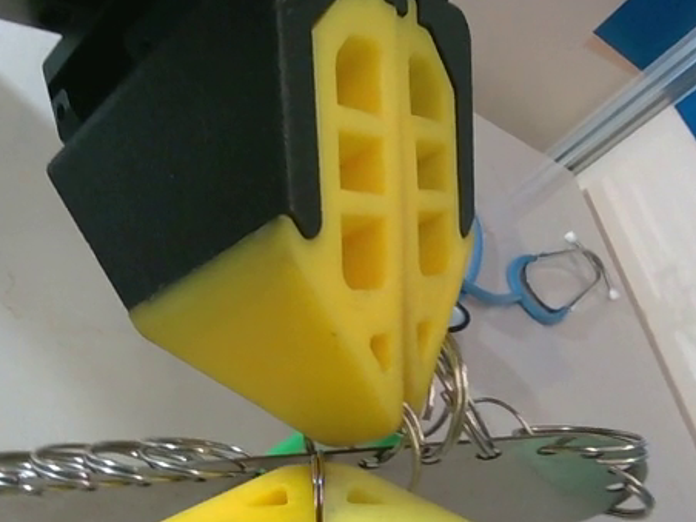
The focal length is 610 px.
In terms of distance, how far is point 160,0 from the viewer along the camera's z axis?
0.279 feet

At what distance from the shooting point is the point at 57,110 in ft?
0.359

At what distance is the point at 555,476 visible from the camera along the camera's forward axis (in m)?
0.111

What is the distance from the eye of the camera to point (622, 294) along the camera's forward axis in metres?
0.676

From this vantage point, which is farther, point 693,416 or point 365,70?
point 693,416

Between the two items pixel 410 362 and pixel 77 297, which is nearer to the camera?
pixel 410 362

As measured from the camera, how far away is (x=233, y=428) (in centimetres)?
28.5

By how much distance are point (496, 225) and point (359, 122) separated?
20.40 inches

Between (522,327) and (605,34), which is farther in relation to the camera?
(605,34)

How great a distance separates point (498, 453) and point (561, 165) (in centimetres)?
79.4

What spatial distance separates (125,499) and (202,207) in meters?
0.071

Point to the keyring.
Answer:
[130,521]

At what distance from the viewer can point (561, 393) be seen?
48.5cm

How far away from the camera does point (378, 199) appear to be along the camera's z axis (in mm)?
84

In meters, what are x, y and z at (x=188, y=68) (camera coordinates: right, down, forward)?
(-0.020, -0.024, 0.077)

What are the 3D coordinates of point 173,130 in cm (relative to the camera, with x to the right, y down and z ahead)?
(-2.3, -1.7, 8.0)

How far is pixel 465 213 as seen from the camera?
0.107 meters

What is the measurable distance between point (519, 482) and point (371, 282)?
0.055 m
